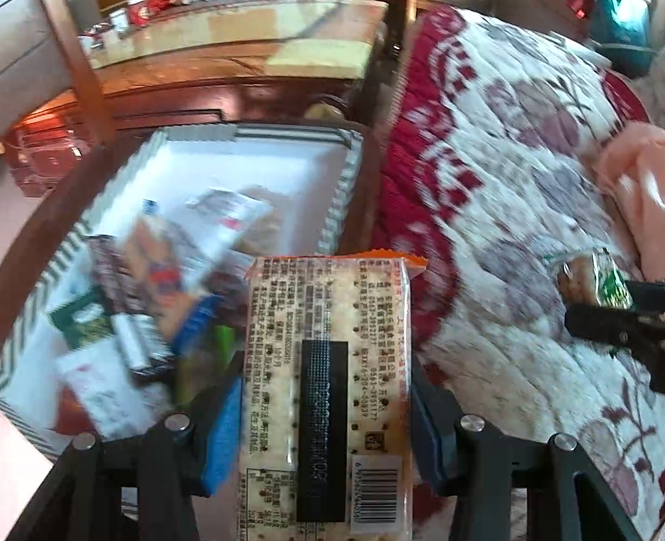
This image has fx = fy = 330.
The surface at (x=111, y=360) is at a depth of 5.9 in.
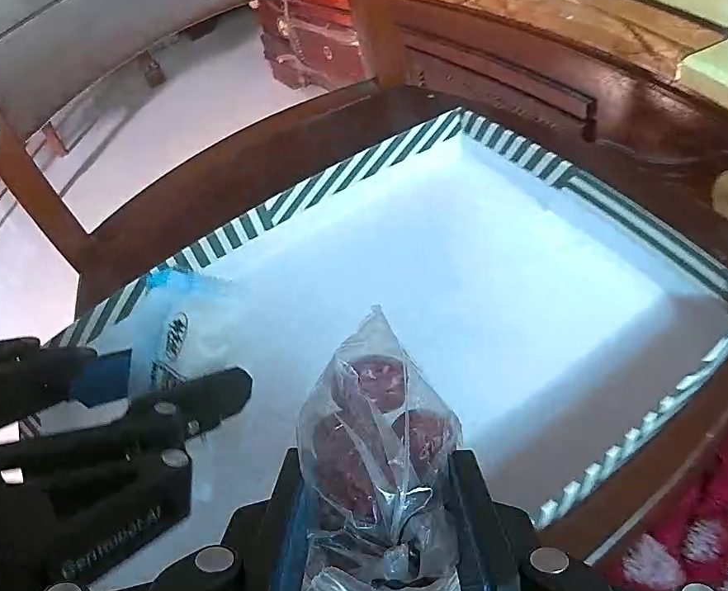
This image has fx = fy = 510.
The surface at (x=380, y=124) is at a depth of 15.7 in.
